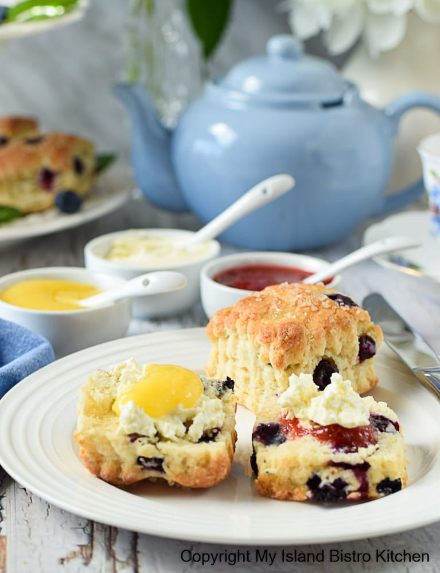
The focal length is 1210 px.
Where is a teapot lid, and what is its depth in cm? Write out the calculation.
Location: (285, 75)
Opposite edges: (219, 80), (344, 80)
Size in the image = 344 − 219 = 125 px
Actual size ≈ 7.0 cm
Depth = focal length × actual size / size in the image = 1210 × 7.0 / 125 = 67.8 cm
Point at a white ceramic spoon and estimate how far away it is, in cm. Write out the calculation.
Location: (363, 256)
Opposite edges: (302, 281), (413, 238)
Size in the image = √((413 − 302)² + (281 − 238)²) = 119 px
Actual size ≈ 5.6 cm
Depth = focal length × actual size / size in the image = 1210 × 5.6 / 119 = 56.9 cm
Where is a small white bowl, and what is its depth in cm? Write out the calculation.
Location: (233, 294)
Opposite edges: (200, 289), (328, 262)
Size in the image = √((328 − 200)² + (289 − 262)²) = 131 px
Actual size ≈ 6.4 cm
Depth = focal length × actual size / size in the image = 1210 × 6.4 / 131 = 59.1 cm
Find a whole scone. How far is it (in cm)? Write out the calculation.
Location: (292, 341)
Opposite edges: (211, 350), (381, 333)
Size in the image = √((381 − 211)² + (350 − 333)²) = 171 px
Actual size ≈ 7.1 cm
Depth = focal length × actual size / size in the image = 1210 × 7.1 / 171 = 50.2 cm
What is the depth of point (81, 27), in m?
0.86
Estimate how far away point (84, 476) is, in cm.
43.8
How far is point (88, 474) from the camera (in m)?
0.44
